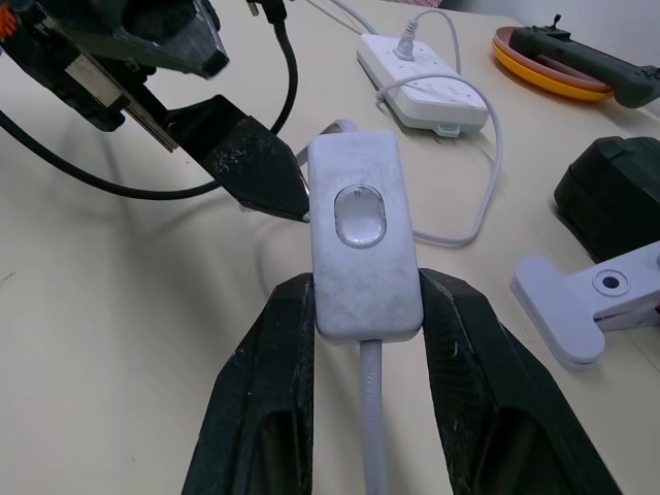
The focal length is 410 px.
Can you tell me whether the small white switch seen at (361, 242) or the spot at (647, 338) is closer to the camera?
the small white switch seen at (361, 242)

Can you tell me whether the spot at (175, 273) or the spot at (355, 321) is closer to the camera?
the spot at (355, 321)

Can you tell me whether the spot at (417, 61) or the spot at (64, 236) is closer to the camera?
the spot at (64, 236)

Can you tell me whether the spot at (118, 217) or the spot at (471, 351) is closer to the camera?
the spot at (471, 351)

